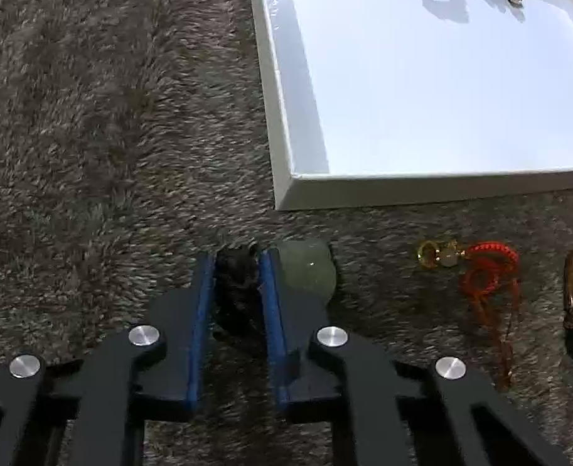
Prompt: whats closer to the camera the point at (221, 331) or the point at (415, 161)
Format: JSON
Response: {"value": "point at (221, 331)"}

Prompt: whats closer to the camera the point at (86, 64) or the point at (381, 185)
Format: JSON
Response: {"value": "point at (381, 185)"}

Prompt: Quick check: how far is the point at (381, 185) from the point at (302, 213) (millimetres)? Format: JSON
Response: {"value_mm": 35}

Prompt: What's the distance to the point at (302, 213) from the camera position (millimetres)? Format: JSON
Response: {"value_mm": 157}

